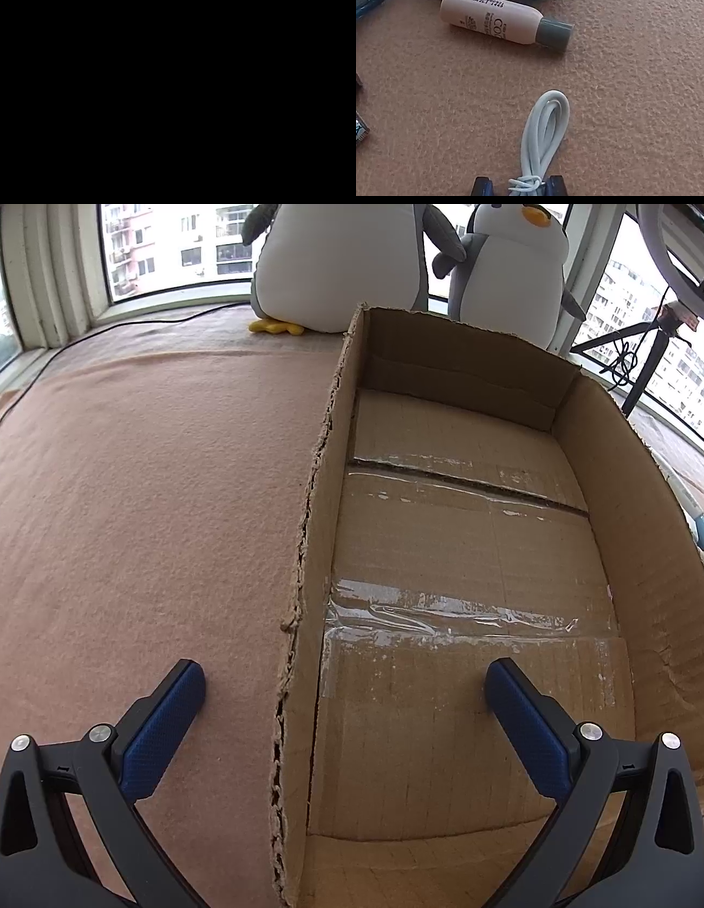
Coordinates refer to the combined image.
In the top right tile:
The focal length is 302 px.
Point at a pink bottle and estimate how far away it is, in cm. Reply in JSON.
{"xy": [495, 15], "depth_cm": 14.5}
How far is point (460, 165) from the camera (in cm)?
13.1
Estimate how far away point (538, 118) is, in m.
0.12
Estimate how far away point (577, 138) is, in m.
0.13
